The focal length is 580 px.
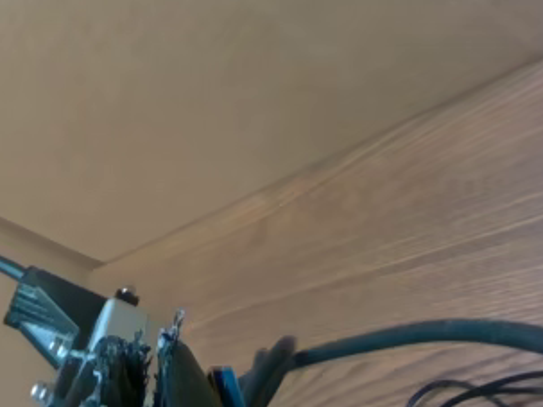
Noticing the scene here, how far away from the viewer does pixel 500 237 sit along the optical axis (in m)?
0.56

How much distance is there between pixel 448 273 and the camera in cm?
58.3

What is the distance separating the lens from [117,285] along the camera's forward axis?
3.400 feet

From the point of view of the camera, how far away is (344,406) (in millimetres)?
609

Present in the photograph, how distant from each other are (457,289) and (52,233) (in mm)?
709

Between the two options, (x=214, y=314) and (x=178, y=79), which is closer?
(x=178, y=79)

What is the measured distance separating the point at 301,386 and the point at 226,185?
0.972 feet

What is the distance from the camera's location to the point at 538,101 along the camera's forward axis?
0.58 m

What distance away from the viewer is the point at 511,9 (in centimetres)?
54.9

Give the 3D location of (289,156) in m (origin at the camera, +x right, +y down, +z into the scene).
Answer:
(0.020, -0.060, 0.760)

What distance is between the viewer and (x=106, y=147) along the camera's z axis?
2.508 ft

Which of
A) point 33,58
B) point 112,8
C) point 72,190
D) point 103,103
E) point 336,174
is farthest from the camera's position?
point 72,190

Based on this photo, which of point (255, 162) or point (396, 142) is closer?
point (396, 142)

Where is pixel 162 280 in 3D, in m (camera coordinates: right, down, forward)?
(-0.176, 0.124, 0.931)

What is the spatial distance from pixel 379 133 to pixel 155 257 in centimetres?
45.3

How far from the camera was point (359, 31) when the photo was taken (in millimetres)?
574

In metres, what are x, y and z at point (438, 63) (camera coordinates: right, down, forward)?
(0.162, -0.140, 0.609)

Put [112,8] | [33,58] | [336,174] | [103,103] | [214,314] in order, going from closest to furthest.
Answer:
[112,8], [33,58], [103,103], [336,174], [214,314]

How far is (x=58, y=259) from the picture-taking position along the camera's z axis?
1.09 meters

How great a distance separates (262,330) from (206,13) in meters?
0.38

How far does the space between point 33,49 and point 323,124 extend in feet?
1.14

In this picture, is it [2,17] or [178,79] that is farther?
[178,79]

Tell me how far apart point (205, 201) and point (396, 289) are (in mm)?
350
